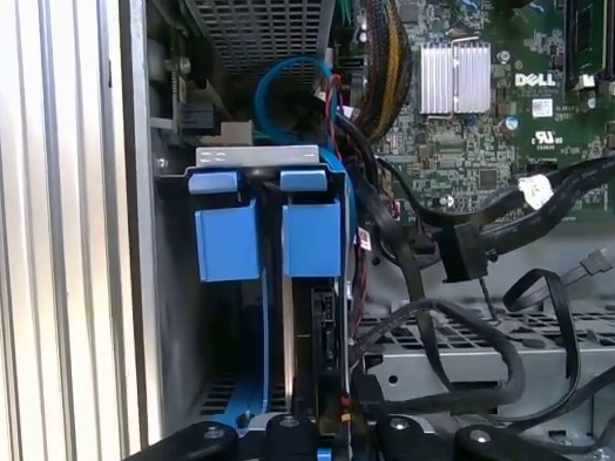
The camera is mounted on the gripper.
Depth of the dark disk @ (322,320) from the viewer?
roughly 6.9 in
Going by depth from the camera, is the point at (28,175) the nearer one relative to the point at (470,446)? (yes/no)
no
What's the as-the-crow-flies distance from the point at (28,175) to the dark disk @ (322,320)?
roughly 10.0 in
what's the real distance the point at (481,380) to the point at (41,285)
roughly 11.4 in
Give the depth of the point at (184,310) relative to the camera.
roughly 8.1 in
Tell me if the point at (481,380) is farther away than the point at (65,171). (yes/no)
no
